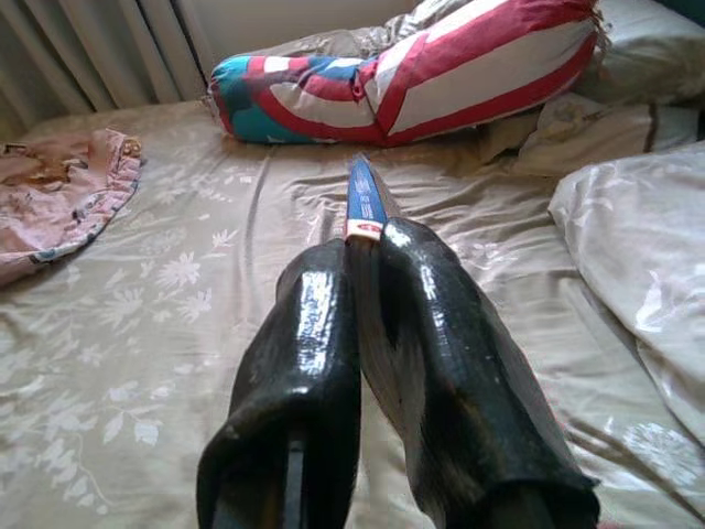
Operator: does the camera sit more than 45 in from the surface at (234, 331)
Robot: no
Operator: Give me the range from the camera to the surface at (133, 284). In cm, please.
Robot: approximately 70.1 cm
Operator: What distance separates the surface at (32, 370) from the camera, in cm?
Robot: approximately 57.9 cm
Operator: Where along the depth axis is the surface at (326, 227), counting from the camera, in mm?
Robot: approximately 742 mm
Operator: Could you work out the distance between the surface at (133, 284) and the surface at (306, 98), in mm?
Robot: approximately 509 mm
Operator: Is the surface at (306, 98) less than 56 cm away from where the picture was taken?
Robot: no
